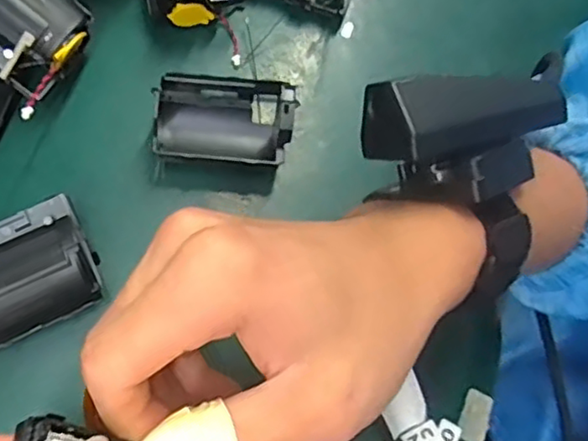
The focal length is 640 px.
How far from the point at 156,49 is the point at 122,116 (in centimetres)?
4.5

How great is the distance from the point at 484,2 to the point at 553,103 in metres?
0.16

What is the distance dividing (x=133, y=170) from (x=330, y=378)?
180 mm

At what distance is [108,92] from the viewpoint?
338mm

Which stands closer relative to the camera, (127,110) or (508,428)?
(127,110)

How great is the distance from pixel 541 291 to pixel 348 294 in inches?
5.82

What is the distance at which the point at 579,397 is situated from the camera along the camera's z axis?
18.03 inches

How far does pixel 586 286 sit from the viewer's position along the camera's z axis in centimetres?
30.0

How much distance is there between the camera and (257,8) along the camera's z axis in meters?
0.36

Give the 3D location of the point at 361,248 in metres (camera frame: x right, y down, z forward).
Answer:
(0.021, 0.008, 0.220)

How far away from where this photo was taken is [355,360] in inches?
7.71

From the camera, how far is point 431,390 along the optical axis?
326 millimetres

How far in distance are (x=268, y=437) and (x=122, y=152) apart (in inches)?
7.48

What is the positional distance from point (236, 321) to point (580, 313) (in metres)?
0.19

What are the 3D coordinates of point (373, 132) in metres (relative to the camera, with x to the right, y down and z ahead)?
(0.029, -0.034, 0.248)

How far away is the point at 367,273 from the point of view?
21.2 centimetres

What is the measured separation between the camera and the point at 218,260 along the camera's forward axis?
0.582 ft

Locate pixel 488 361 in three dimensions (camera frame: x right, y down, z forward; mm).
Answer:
(91, 67, 342)

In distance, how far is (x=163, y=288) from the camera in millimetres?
178

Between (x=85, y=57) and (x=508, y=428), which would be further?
(x=508, y=428)
